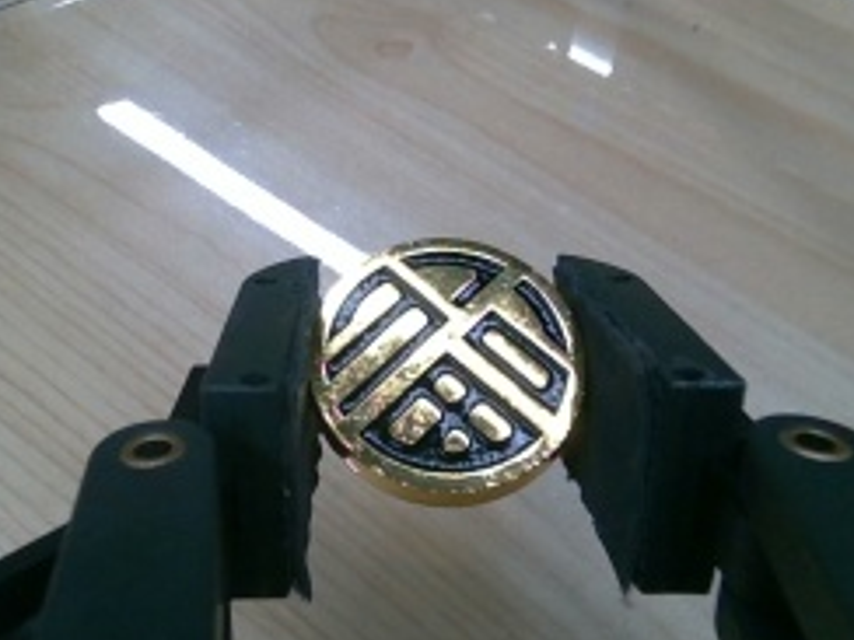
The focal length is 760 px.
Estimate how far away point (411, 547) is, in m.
0.135
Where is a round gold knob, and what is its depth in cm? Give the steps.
Pixel: (446, 358)
Opposite edges: (446, 239), (446, 501)
Span in pixels = 501 - 239 = 262 px
Real span ~ 3.2 cm
Distance = focal length * real span / span in pixels = 760 * 3.2 / 262 = 9.3 cm
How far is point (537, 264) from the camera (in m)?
0.163
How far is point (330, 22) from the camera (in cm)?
19.9
